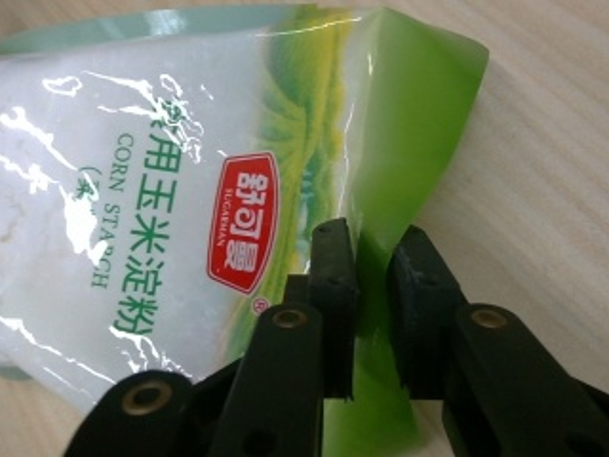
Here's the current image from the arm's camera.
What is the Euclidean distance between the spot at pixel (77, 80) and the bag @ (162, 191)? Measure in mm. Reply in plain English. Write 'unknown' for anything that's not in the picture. Straight-line distance, the spot at pixel (77, 80) to the bag @ (162, 191): 44 millimetres.
